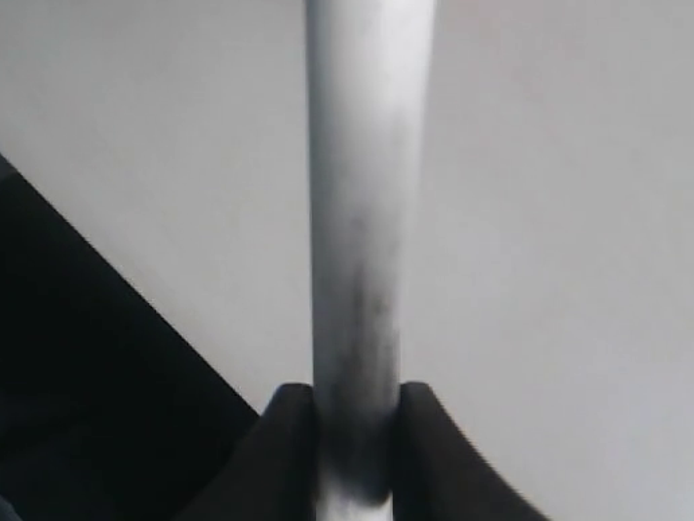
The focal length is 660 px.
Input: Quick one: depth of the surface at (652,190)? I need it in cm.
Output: That's 27.4 centimetres.
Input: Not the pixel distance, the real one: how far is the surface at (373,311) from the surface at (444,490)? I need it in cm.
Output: It comes to 2.7 centimetres.
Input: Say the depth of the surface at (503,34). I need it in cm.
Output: Somewhere near 27.6 centimetres.
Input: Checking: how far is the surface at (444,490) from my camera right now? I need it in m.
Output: Looks like 0.082 metres.
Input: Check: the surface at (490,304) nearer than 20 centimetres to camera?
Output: nope
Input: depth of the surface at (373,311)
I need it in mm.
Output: It's 97 millimetres away.
